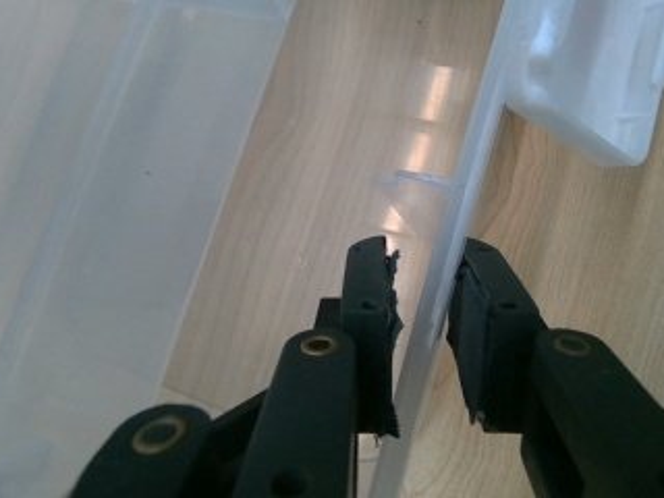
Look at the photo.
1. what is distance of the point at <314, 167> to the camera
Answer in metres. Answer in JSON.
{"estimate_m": 0.206}
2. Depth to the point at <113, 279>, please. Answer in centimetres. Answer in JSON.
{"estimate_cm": 23.4}
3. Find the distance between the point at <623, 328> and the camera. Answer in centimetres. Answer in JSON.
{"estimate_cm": 15.6}
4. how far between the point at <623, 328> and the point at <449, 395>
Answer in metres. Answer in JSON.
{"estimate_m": 0.070}
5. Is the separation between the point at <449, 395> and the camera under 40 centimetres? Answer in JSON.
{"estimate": true}
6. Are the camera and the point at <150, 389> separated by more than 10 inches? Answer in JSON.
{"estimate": false}
